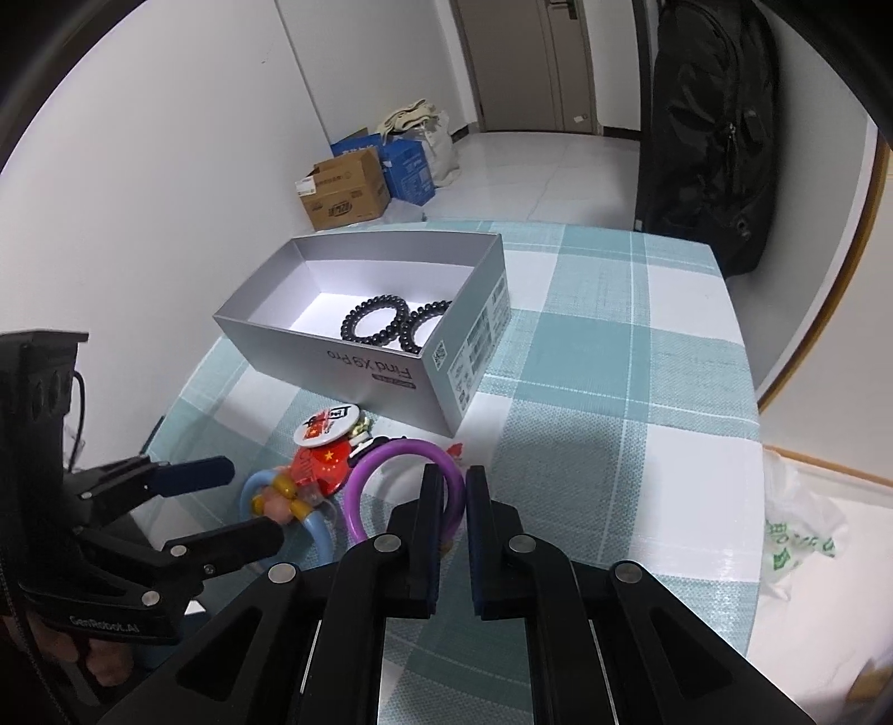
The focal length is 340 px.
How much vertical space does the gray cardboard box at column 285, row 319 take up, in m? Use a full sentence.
In this pose, the height of the gray cardboard box at column 285, row 319 is 0.062 m.
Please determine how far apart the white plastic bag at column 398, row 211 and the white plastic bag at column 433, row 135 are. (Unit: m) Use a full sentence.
The segment joining the white plastic bag at column 398, row 211 and the white plastic bag at column 433, row 135 has a length of 0.491 m.
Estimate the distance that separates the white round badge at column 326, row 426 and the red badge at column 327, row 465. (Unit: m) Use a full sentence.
Taking depth into account, the white round badge at column 326, row 426 and the red badge at column 327, row 465 are 0.022 m apart.
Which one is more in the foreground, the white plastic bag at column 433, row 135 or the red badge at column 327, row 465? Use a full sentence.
Between the red badge at column 327, row 465 and the white plastic bag at column 433, row 135, the nearer to the camera turns out to be the red badge.
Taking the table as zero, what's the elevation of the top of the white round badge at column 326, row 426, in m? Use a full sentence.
Measured up from the table, the highest point of the white round badge at column 326, row 426 is at 0.020 m.
